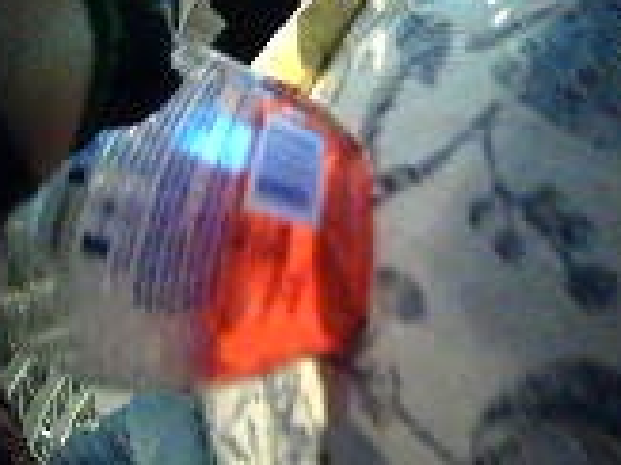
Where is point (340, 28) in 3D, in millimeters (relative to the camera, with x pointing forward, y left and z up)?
(178, -11, 133)

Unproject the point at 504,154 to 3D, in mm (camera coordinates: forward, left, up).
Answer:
(65, -47, 20)

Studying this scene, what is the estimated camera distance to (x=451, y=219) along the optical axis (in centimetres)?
7.8

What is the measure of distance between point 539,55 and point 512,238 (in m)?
0.051

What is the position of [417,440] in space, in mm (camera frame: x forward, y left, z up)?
(69, -24, -57)

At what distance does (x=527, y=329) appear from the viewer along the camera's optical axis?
2.05 inches

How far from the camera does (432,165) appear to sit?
0.286 ft

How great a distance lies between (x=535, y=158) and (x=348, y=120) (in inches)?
3.65

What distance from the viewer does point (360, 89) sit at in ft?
0.450

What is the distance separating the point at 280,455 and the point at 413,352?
9.8 centimetres

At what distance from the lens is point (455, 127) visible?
82 mm

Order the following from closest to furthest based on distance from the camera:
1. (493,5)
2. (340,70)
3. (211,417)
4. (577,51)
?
(577,51) < (493,5) < (340,70) < (211,417)

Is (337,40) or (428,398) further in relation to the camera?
(337,40)

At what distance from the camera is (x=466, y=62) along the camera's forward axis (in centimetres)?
8.2

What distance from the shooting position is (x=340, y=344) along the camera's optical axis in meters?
0.098

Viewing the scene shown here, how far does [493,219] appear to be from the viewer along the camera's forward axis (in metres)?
0.065

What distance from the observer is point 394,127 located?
10.7 centimetres

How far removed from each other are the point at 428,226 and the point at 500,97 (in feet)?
0.141

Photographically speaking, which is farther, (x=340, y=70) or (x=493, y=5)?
(x=340, y=70)

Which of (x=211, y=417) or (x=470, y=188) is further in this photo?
(x=211, y=417)

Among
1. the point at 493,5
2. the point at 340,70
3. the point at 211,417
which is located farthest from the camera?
the point at 211,417

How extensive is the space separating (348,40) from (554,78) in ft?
0.461

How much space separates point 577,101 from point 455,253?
0.164ft
